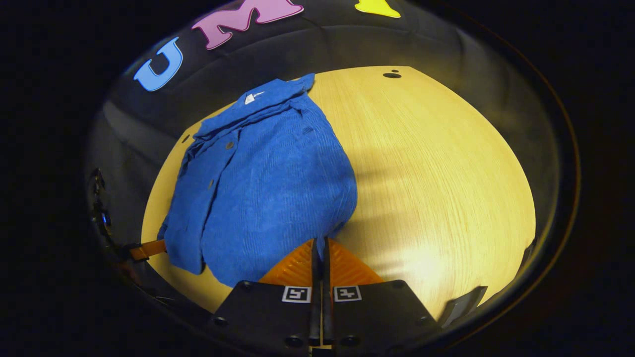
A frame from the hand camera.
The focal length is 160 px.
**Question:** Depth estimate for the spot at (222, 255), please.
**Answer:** Approx. 6.5in

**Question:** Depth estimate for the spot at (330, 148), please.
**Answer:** Approx. 8.5in

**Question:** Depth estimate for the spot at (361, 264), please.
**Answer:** Approx. 4.0in

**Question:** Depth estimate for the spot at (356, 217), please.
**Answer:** Approx. 6.5in

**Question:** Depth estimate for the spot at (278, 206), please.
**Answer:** Approx. 7.5in

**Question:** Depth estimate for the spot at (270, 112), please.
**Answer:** Approx. 12.5in

